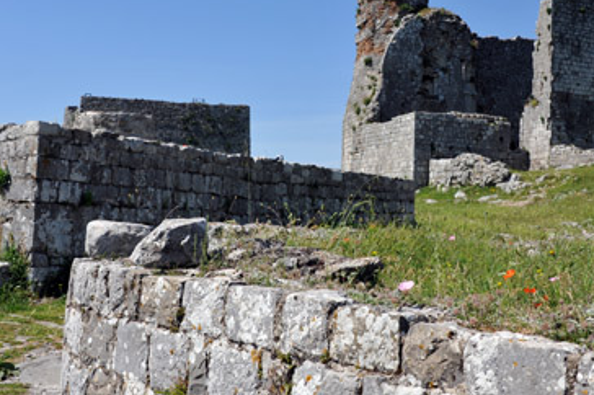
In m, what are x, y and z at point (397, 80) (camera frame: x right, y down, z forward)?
(3.74, -4.35, 26.53)

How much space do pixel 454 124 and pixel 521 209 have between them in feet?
23.7

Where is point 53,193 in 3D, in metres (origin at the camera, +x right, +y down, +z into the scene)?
(-3.32, -0.06, 10.29)

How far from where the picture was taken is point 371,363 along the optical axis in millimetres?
3036

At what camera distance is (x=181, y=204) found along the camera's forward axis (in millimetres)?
11510

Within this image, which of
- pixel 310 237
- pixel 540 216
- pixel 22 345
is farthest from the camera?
pixel 540 216

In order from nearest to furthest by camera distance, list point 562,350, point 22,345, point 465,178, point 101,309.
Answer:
point 562,350
point 101,309
point 22,345
point 465,178

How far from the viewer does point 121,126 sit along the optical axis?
667 inches

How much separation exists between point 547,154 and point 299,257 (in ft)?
76.7

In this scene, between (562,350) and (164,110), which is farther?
(164,110)

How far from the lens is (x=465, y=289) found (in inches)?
143

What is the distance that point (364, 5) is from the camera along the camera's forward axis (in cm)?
2785

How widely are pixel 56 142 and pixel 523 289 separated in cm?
815

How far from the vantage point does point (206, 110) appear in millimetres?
25562

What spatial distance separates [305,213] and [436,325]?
10.2 meters

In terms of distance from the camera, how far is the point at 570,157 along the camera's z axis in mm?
25166

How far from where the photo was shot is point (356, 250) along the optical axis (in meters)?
5.38

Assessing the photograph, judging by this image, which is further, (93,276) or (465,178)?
(465,178)

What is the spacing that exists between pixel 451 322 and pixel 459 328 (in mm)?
147

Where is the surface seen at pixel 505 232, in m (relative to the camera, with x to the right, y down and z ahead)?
(2.91, 0.49, 9.85)

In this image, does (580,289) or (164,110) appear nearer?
(580,289)

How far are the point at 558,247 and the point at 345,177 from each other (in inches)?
306

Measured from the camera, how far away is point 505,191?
2010 cm
